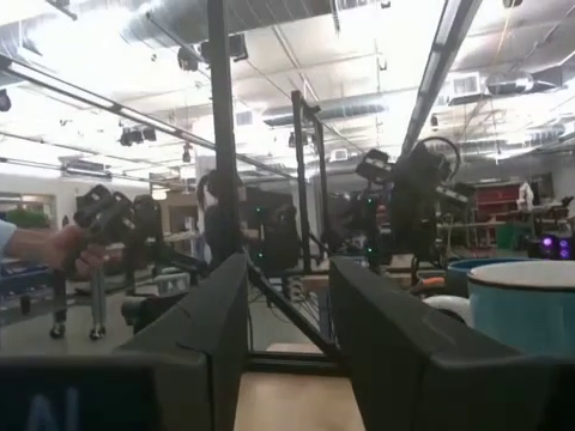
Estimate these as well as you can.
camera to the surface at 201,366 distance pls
About 2.3 inches
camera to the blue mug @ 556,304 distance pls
About 7.6 inches
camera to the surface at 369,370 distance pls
About 3.2 inches
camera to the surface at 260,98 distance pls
About 195.5 inches
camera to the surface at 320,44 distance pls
About 156.6 inches
